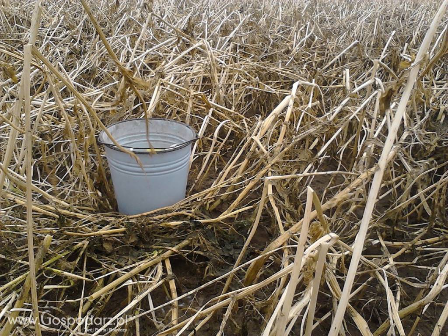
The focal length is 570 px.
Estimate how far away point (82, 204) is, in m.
1.750
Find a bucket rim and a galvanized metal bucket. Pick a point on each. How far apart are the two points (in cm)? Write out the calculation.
Bucket rim: pixel (148, 149), depth ≈ 163.6 cm
Galvanized metal bucket: pixel (154, 163), depth ≈ 166.1 cm
Gap in the image plane ≈ 4.2 cm
Depth gap = 166.1 - 163.6 = 2.5 cm
Distance = √(gap in the image plane² + depth gap²) = √(4.2² + 2.5²) = 4.9 cm
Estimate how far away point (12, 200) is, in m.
1.668
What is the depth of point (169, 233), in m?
1.657
